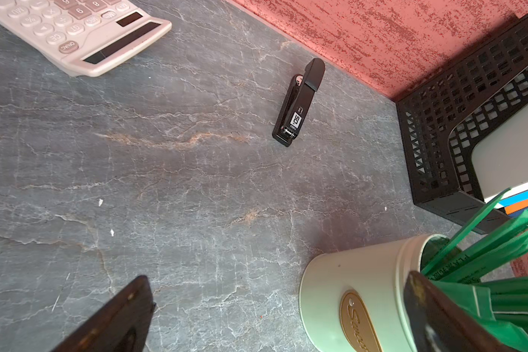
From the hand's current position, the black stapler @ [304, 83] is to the right.
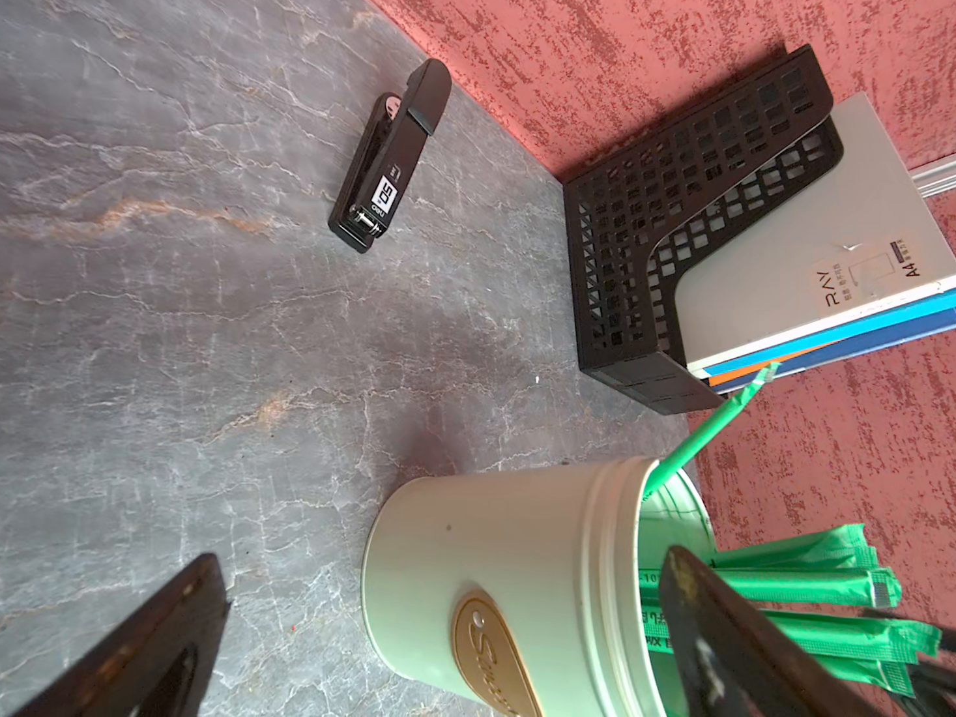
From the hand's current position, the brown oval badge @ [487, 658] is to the right.
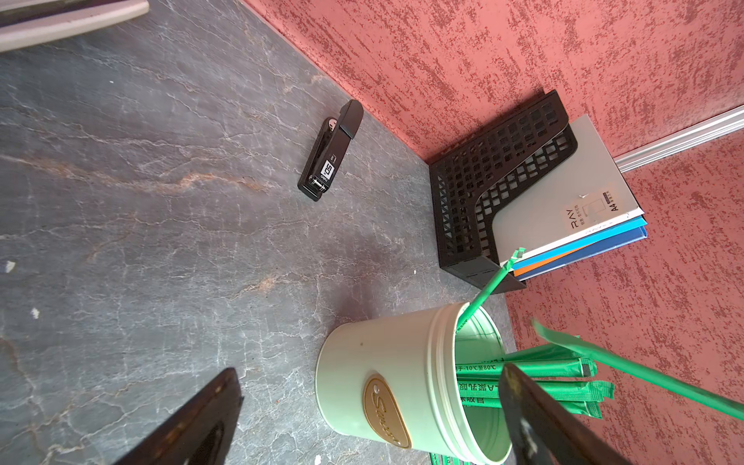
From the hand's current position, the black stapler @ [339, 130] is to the left.
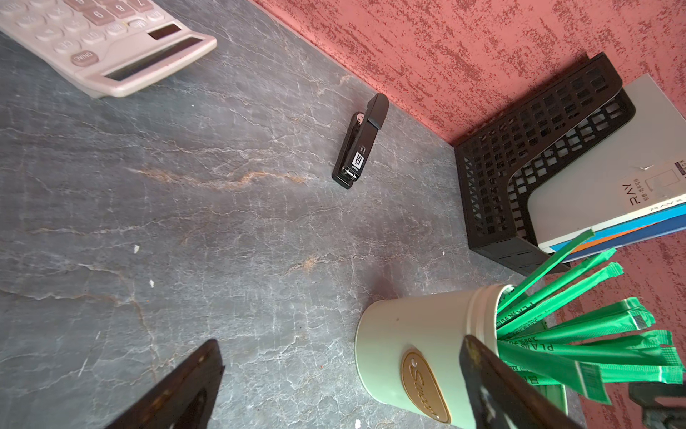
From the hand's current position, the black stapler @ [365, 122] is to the right.
